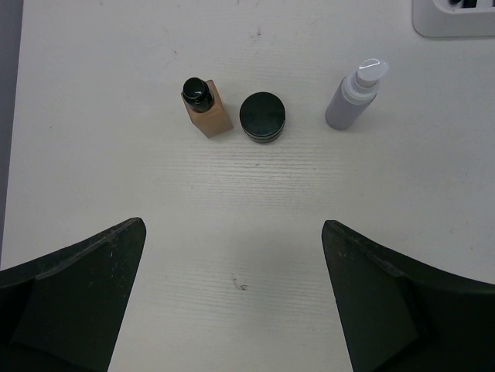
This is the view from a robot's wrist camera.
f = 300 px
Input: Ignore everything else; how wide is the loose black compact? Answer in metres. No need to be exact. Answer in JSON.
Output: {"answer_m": 0.04}
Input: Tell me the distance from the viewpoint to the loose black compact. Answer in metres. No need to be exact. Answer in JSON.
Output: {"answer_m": 0.29}
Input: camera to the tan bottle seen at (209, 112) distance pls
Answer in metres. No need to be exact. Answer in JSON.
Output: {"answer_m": 0.26}
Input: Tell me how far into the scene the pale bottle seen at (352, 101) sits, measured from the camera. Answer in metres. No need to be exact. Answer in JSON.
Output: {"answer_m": 0.24}
